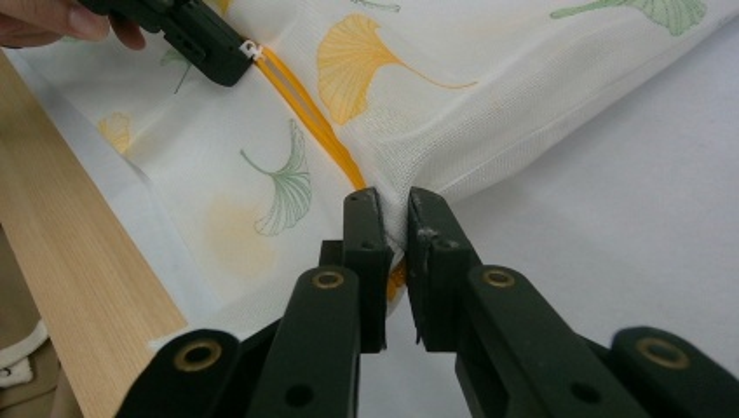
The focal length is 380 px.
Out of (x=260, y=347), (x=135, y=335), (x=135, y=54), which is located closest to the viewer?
(x=260, y=347)

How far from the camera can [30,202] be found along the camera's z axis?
246mm

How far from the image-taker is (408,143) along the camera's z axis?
0.117m

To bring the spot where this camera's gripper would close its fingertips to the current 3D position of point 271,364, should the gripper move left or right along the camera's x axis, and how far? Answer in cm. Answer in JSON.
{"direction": "left", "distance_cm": 2.2}

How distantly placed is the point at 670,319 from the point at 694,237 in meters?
0.032

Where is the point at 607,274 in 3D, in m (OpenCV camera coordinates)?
(0.088, 0.024, 0.139)

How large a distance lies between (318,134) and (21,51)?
0.288m

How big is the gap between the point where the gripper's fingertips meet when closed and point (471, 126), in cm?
4.1

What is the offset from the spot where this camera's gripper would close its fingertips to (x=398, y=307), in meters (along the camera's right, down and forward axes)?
(0.003, 0.033, 0.037)

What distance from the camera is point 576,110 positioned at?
135 millimetres

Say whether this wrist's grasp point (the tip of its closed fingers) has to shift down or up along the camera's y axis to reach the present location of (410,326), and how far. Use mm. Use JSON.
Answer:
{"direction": "down", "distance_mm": 40}

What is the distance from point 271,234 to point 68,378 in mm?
128

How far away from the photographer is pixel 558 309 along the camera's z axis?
139mm

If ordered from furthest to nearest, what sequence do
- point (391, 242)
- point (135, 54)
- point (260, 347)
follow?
point (135, 54) → point (391, 242) → point (260, 347)

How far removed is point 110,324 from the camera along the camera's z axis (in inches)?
7.63

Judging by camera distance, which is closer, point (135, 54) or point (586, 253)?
point (586, 253)

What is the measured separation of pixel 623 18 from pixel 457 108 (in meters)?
0.071

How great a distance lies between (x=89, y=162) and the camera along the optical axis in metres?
0.241

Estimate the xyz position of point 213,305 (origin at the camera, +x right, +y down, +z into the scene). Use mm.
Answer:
(-73, 45, 176)

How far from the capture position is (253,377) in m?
0.063

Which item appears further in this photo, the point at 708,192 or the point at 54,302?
the point at 54,302

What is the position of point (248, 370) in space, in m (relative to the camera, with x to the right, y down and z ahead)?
(-0.019, 0.026, 0.061)

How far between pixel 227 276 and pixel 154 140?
108 mm

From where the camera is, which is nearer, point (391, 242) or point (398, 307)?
point (391, 242)

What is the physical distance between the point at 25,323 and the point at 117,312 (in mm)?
69

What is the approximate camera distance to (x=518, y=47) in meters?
0.145

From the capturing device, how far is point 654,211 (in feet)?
0.468
